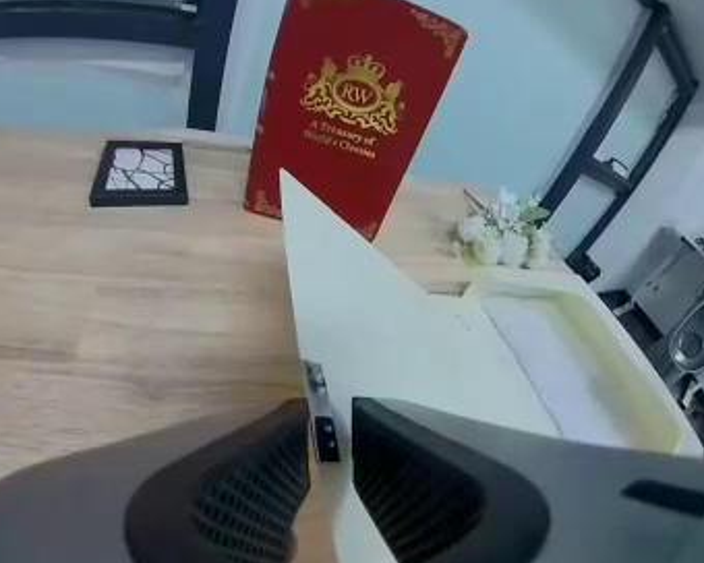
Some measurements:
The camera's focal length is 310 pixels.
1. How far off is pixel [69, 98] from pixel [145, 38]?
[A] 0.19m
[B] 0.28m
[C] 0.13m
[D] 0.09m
[B]
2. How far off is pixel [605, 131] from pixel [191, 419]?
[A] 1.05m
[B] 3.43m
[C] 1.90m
[C]
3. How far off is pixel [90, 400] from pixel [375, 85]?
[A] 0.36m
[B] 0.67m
[A]
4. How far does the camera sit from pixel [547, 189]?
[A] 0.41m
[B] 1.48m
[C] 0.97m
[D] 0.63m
[B]
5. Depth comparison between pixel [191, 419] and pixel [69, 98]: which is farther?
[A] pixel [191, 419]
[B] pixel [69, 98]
[B]
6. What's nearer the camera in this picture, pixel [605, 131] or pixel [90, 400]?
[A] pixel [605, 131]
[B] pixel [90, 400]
[B]
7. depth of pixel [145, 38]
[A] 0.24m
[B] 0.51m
[B]
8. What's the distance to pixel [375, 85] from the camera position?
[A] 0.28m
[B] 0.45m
[A]
